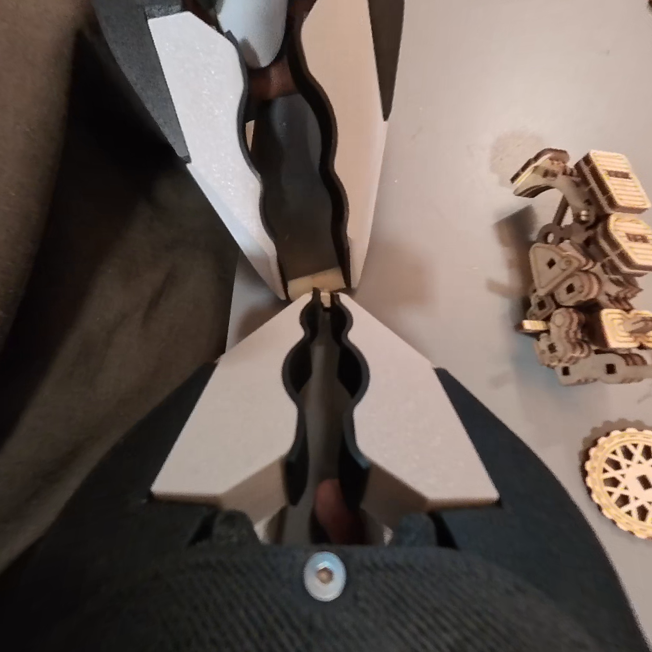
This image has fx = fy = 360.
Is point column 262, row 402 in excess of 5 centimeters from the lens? Yes.
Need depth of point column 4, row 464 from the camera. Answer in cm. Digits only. 13.8
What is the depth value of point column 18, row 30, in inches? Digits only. 4.6
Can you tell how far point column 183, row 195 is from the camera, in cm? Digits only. 18.9
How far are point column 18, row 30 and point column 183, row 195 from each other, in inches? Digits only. 3.2
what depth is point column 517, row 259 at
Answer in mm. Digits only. 151
